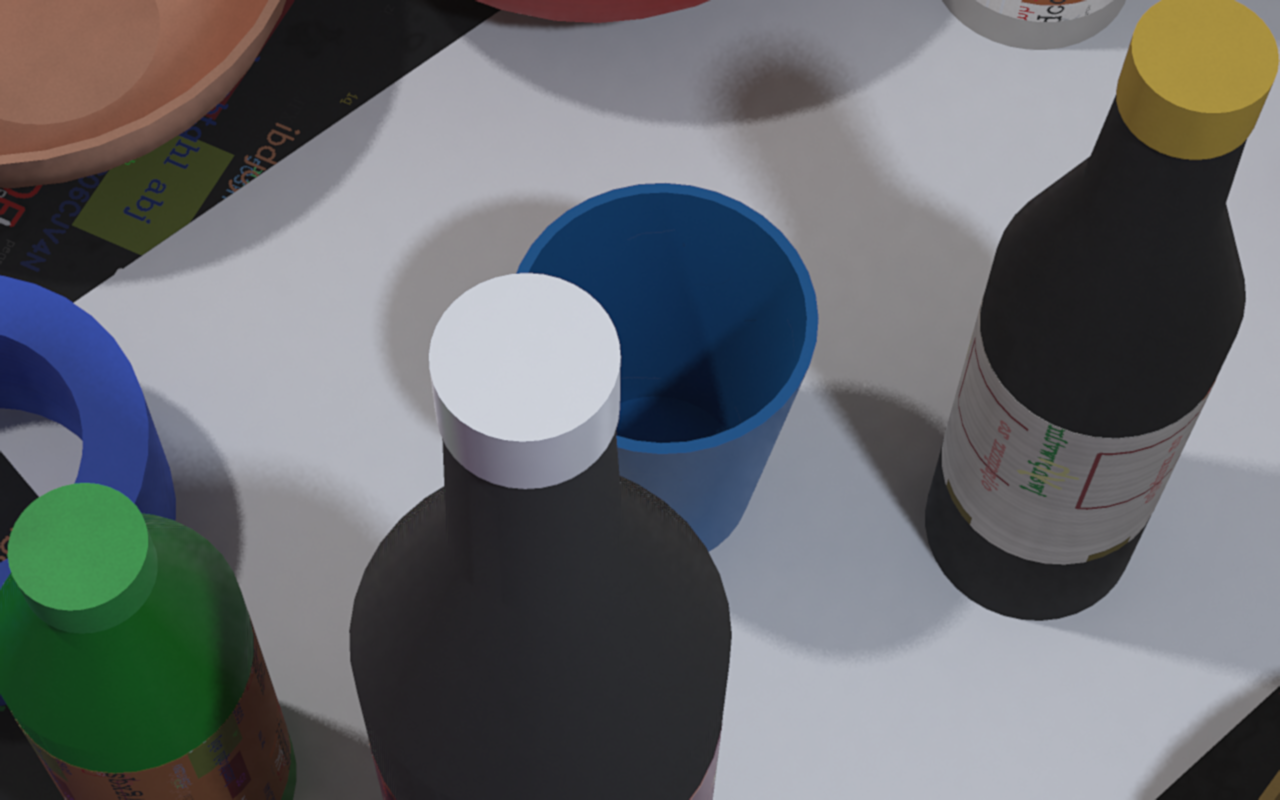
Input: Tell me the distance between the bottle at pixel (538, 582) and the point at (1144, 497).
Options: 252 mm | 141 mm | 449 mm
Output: 252 mm
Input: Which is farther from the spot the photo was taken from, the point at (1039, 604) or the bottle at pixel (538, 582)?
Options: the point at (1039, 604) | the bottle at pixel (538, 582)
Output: the point at (1039, 604)
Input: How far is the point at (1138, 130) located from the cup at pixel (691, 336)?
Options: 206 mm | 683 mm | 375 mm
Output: 206 mm
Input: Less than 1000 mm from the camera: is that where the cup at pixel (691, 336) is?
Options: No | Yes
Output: Yes
